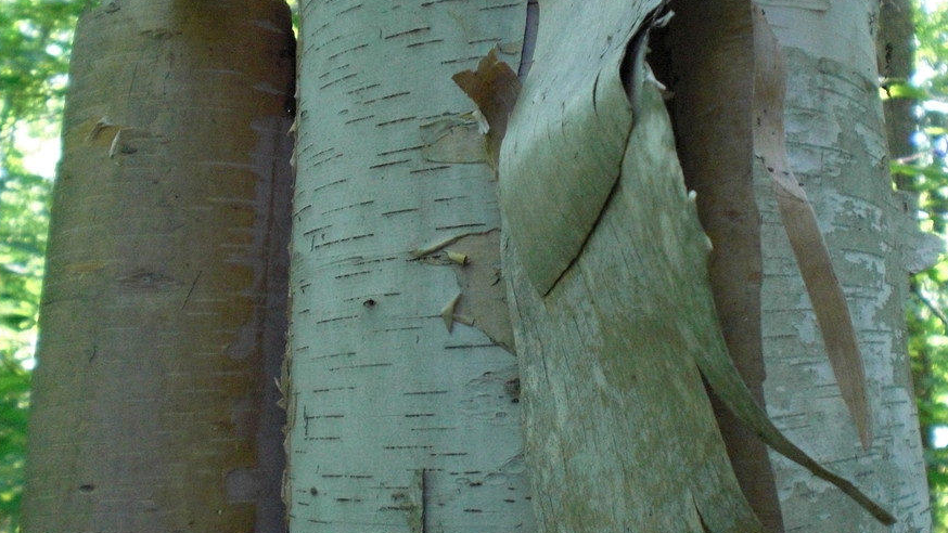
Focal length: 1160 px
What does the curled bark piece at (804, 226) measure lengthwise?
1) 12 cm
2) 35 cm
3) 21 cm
3
